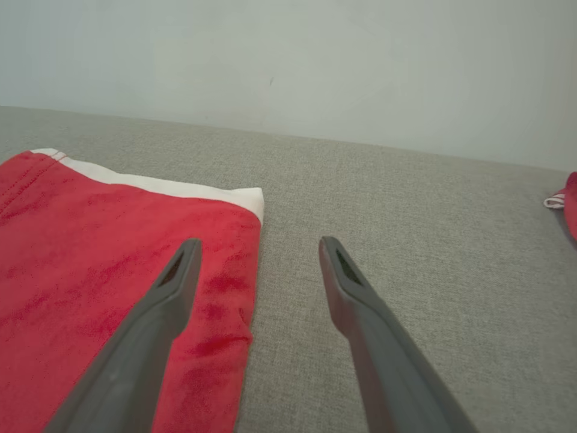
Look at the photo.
Q1. What's the camera's distance to the surface at [507, 306]?
A1. About 18 cm from the camera.

Q2. Is it the surface at [460, 104] or the surface at [508, 21] that's closer to the camera?
A2. The surface at [508, 21].

Q3. Taking depth into account, what's the distance between the surface at [507, 306] and the surface at [230, 47]?
A3. Straight line: 47 cm.

Q4. depth of the surface at [230, 47]
A4. Roughly 46 cm.

